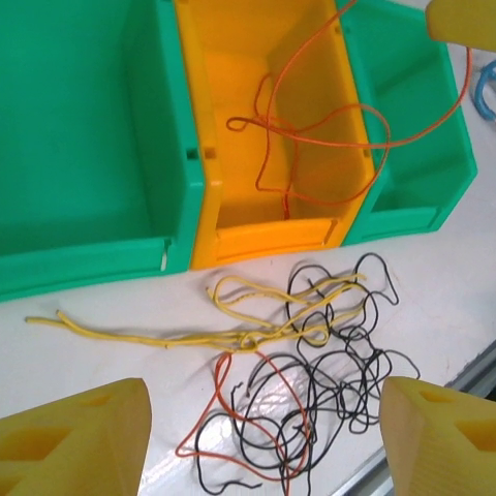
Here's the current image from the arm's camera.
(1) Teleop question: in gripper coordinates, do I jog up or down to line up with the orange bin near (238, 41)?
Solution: In gripper coordinates, the vertical direction toward the orange bin near (238, 41) is up.
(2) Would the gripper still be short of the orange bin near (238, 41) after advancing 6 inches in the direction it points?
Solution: yes
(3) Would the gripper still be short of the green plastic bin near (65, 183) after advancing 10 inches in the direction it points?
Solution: no
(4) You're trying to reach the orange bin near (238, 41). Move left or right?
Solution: The orange bin near (238, 41)? left.
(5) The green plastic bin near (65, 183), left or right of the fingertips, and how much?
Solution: 12.0 centimeters left to line up with the green plastic bin near (65, 183).
